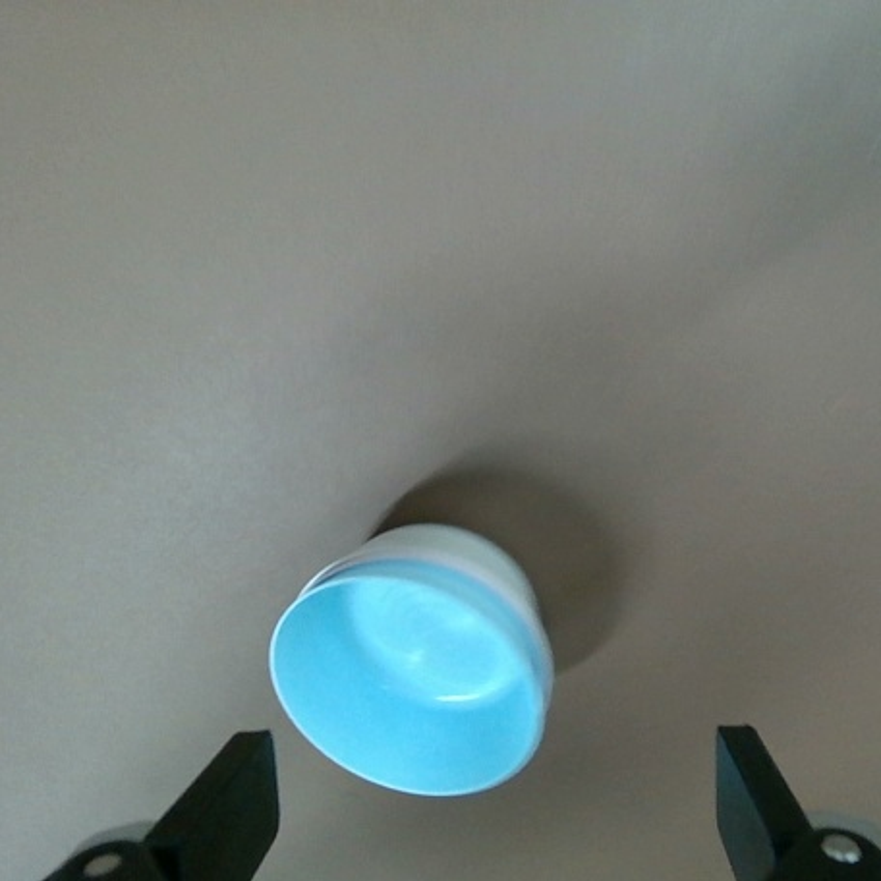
[request] I'm aiming for the light sky-blue bowl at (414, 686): left or right from here?
(A) right (B) left
[reply] B
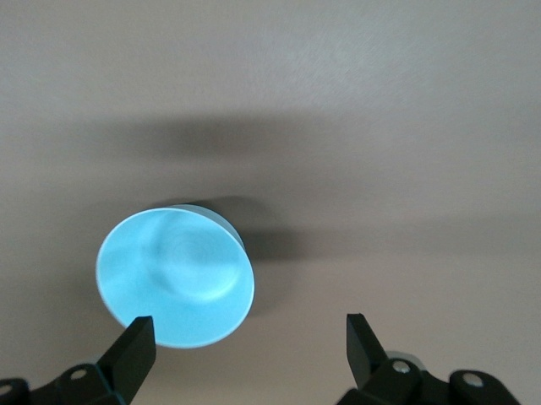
[request] I'm aiming for the blue bowl at (175, 277): left or right from here?
(A) right (B) left
[reply] B
